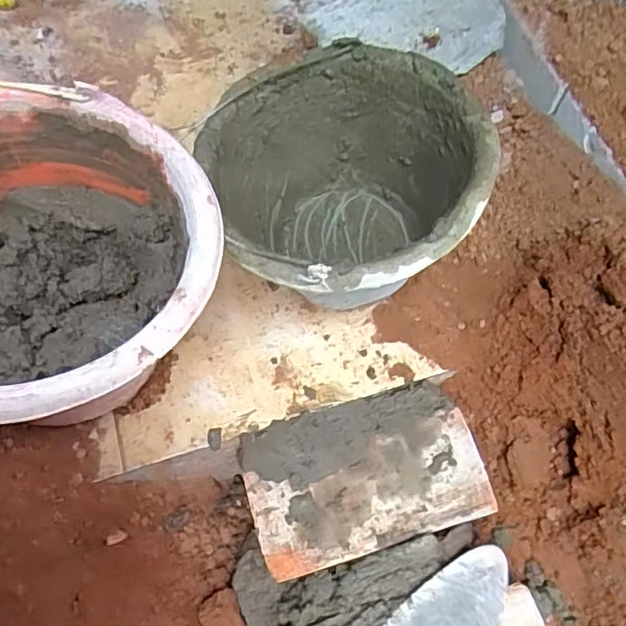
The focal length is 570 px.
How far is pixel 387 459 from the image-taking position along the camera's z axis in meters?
0.552

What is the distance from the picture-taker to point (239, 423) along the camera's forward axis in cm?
56.4

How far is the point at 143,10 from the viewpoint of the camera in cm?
80.5

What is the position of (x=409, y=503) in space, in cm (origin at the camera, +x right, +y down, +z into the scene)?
(9.0, 17.8, 53.6)

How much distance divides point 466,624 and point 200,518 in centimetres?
27.1

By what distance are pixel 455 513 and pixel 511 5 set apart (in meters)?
0.575

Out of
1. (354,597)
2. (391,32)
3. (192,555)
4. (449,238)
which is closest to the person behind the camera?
(449,238)

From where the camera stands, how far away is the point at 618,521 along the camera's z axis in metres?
0.505

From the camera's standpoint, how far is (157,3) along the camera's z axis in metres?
0.822

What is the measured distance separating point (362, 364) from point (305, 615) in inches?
9.36

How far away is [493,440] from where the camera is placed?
0.577m

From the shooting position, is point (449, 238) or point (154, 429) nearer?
point (449, 238)

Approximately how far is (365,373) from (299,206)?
0.693 ft

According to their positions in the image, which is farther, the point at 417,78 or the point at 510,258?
the point at 510,258

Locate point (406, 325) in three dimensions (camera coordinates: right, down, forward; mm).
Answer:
(99, 13, 608)

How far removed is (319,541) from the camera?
52.2cm

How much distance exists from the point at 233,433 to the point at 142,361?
19.8 centimetres

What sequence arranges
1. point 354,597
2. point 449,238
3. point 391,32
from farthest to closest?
point 391,32 > point 354,597 > point 449,238

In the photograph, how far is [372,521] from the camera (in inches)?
20.83

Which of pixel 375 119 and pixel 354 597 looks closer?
pixel 354 597

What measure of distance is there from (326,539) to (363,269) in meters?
0.256

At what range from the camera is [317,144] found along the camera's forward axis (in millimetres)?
612

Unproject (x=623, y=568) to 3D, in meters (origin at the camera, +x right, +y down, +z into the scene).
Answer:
(0.275, 0.227, 0.509)
